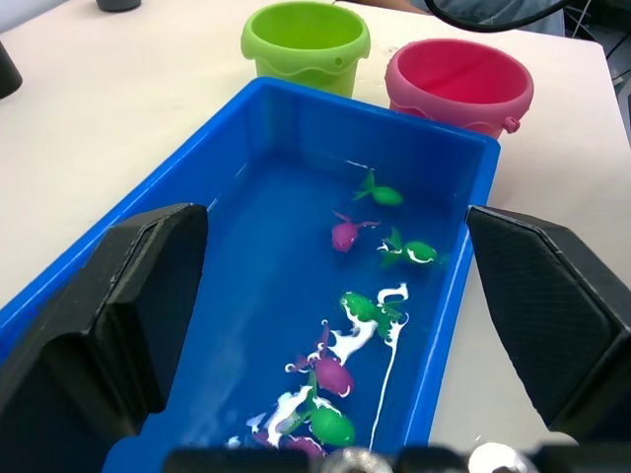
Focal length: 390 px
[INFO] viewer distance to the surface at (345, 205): 0.31 meters
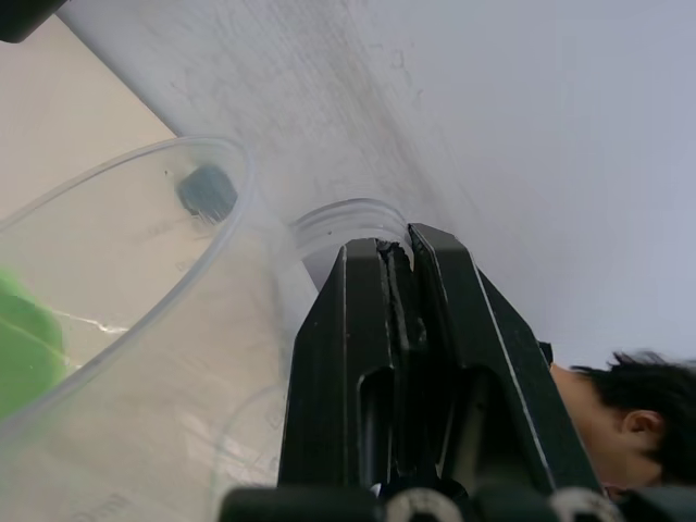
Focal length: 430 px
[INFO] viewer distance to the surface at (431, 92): 0.55 meters
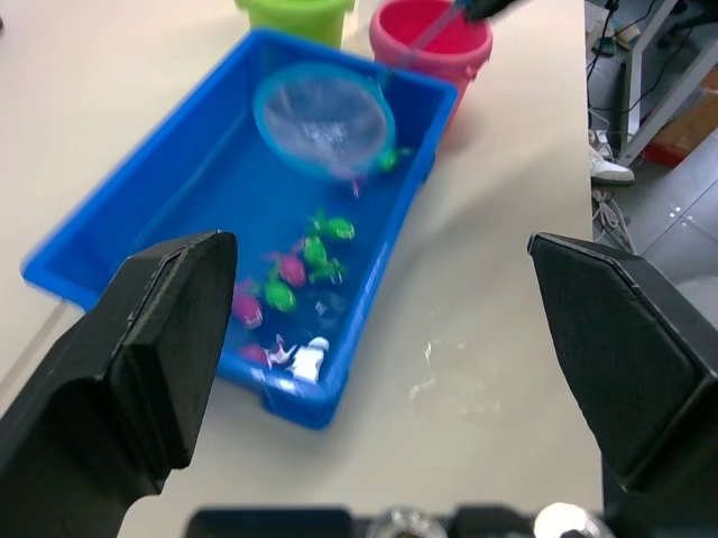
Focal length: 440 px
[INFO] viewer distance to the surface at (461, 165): 0.42 meters
